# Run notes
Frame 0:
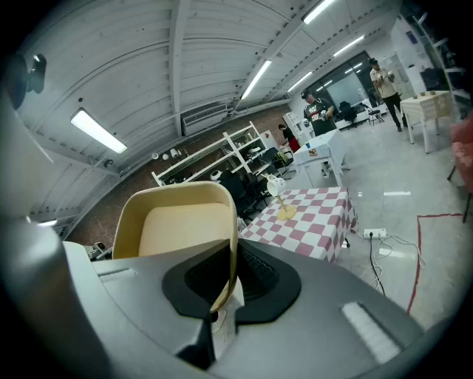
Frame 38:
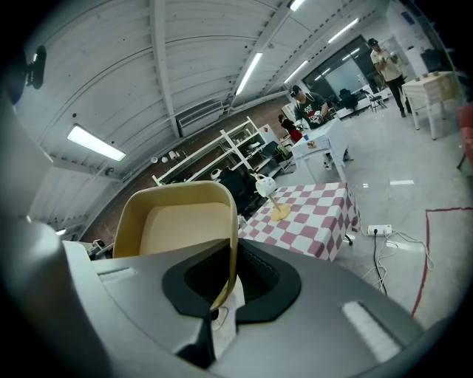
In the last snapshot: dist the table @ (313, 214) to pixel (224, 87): 3.35m
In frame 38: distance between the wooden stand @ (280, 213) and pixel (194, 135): 3.27m
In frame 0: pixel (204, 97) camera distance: 2.18m
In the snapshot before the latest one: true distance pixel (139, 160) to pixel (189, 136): 1.53m
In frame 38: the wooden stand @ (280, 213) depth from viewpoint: 0.71m
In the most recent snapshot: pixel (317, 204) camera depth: 0.55m
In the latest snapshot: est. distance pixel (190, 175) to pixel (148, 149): 1.58m
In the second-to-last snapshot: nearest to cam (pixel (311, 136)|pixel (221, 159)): pixel (221, 159)
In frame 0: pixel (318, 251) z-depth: 0.38m
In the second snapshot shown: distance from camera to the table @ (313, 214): 0.52m
